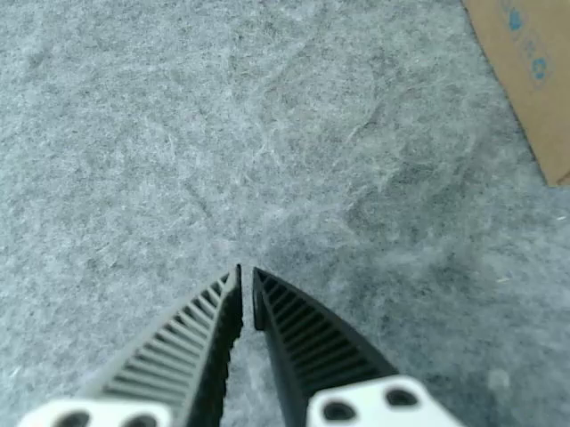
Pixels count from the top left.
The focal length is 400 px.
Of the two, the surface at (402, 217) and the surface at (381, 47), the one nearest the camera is the surface at (402, 217).
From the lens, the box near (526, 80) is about 16 centimeters away.
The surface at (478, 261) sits 16 centimeters from the camera.
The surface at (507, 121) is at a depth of 17 centimeters.
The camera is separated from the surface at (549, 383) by 14 centimeters.
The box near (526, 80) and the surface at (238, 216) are 13 centimeters apart.
